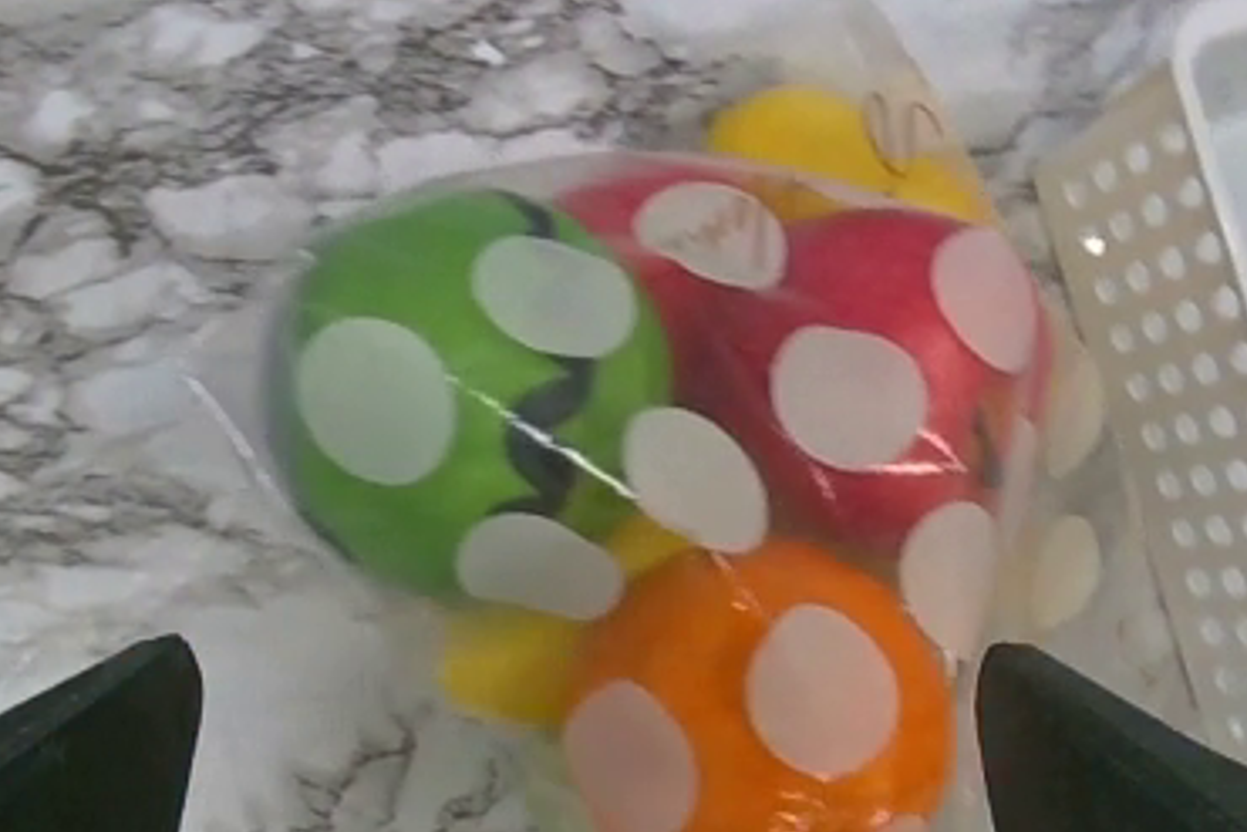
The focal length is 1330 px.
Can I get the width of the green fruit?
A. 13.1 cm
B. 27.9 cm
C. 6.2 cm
C.

